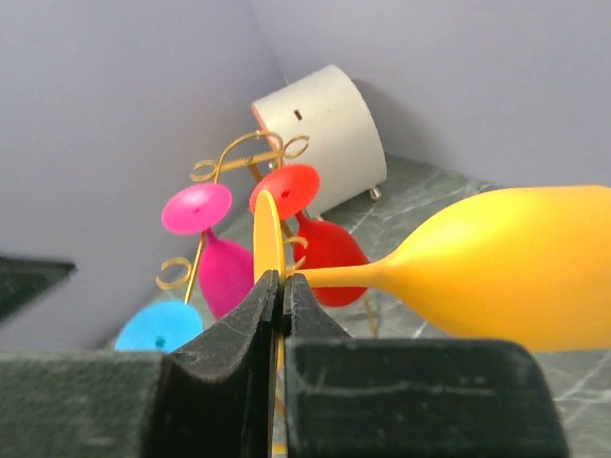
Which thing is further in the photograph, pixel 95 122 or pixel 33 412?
pixel 95 122

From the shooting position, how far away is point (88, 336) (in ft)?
2.78

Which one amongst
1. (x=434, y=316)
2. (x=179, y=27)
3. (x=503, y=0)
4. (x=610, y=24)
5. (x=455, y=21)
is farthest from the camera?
(x=179, y=27)

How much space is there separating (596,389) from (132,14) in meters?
0.88

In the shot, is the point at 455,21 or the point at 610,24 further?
the point at 455,21

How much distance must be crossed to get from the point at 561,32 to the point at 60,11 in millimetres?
708

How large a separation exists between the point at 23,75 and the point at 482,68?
0.69m

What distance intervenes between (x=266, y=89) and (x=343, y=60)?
22.0 centimetres

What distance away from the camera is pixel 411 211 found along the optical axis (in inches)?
31.04

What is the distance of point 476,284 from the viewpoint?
0.17 meters

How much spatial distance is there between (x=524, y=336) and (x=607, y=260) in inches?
1.78

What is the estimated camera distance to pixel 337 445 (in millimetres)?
29

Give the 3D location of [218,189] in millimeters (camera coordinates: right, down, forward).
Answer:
(-93, -42, 447)

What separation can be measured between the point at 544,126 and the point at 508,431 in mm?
692

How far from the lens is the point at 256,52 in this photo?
89.6 centimetres

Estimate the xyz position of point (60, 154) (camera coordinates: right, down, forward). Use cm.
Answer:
(-41.8, -12.7, 70.3)

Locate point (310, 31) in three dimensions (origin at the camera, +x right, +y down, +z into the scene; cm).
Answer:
(1.0, -37.9, 79.8)

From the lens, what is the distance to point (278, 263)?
5.93 inches

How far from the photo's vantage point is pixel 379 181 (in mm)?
794

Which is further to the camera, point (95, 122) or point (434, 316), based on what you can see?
point (95, 122)

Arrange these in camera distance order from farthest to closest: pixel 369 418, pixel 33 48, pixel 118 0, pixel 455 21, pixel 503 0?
pixel 118 0 > pixel 33 48 > pixel 455 21 > pixel 503 0 > pixel 369 418

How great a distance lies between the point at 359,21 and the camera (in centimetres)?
70.0

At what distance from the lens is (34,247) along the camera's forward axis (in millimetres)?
722
